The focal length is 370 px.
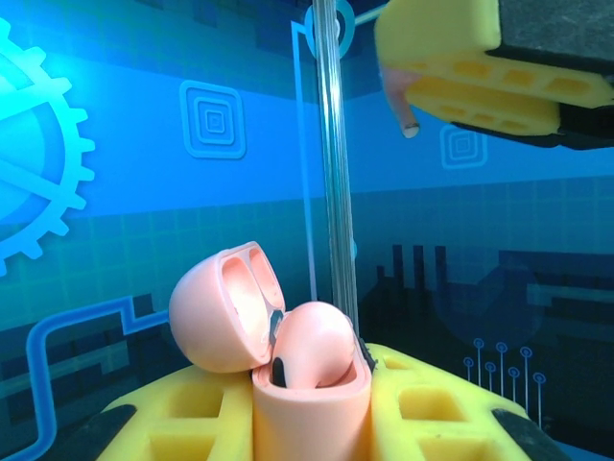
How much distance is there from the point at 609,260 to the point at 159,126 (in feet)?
2.16

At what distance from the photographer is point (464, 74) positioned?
0.341 feet

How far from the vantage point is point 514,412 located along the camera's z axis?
6.2cm

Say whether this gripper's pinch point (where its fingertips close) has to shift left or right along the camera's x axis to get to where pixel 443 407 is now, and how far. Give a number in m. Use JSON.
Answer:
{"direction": "right", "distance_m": 0.024}

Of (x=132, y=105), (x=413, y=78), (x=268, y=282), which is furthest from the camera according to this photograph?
(x=132, y=105)

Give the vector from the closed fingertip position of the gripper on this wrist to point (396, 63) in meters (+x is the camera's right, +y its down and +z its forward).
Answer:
(0.025, -0.083, 0.017)

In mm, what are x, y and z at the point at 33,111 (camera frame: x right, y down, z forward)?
(-305, -131, 411)

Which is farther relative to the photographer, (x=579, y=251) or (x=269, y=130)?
(x=269, y=130)

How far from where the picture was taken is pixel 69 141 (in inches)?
17.24

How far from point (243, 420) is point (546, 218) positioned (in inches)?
24.51

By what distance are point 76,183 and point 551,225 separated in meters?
0.66

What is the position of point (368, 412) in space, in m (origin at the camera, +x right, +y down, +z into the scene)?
(0.011, 0.033, 0.068)

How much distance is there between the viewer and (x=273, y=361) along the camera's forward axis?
0.223 feet

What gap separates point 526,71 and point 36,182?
1.576ft

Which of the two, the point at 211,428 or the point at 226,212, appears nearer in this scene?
the point at 211,428

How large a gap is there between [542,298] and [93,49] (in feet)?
2.37

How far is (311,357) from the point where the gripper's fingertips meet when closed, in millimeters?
27

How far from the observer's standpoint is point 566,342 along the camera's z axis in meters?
0.56

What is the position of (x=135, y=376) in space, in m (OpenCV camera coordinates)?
(-0.228, 0.194, 0.493)

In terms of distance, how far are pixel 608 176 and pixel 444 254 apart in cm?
26.2

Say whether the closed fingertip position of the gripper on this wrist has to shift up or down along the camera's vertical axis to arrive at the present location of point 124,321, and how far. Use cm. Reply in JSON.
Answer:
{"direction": "down", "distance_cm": 8.4}

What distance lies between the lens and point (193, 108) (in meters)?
0.56

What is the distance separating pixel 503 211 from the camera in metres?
0.60

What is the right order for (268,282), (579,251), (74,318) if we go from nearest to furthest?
(268,282)
(74,318)
(579,251)

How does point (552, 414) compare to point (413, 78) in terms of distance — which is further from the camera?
point (552, 414)

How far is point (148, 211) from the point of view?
50.9cm

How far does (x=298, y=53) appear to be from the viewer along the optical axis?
0.73m
